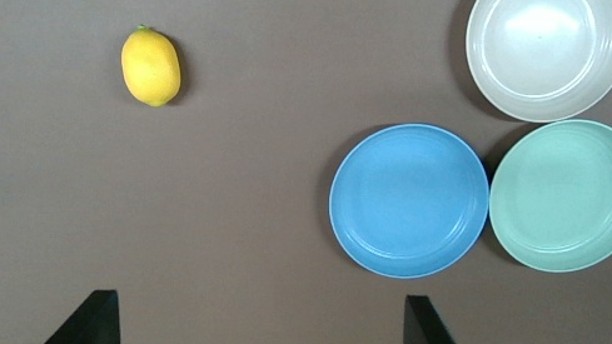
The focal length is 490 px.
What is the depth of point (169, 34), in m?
0.575
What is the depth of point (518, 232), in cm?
62.0
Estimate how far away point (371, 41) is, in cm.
58.3
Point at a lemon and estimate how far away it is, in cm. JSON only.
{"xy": [152, 70], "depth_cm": 51.7}
